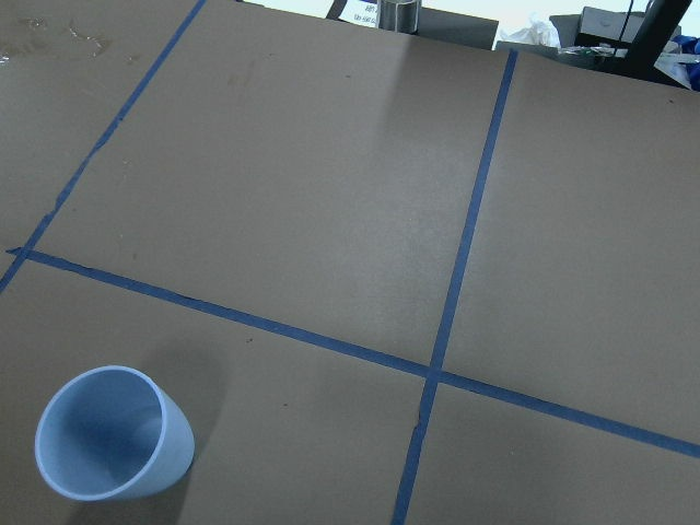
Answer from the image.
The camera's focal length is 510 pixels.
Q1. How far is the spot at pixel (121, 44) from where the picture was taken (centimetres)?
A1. Approx. 61.7cm

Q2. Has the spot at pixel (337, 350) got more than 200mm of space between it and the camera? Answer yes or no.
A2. Yes

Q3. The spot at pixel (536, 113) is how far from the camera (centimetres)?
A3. Approx. 55.6cm

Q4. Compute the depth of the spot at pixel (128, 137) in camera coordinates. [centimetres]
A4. Approx. 54.8cm

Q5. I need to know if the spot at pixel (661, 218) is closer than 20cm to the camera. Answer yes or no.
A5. No

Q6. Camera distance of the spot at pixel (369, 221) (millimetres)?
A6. Approx. 495mm

